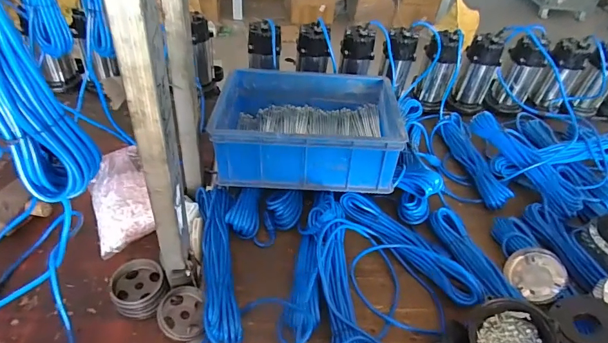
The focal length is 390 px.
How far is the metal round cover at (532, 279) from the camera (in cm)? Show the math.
Edge pixels: (513, 252), (557, 297)
Actual span ~ 12.6 cm
Span in pixels = sqrt((557 - 513)**2 + (297 - 252)**2) = 63 px
Distance = focal length * actual span / span in pixels = 390 * 12.6 / 63 = 78.0 cm
